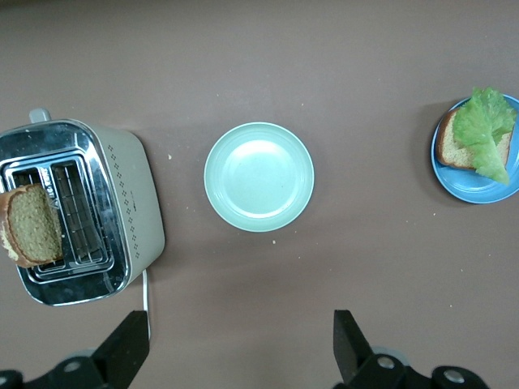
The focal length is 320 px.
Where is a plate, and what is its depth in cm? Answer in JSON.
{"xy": [258, 173], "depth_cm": 58.6}
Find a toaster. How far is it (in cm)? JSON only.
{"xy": [92, 170], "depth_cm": 40.9}
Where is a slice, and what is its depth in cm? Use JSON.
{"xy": [29, 222], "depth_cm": 39.8}
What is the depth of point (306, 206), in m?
0.600
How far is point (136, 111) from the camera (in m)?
0.578
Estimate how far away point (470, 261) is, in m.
0.613
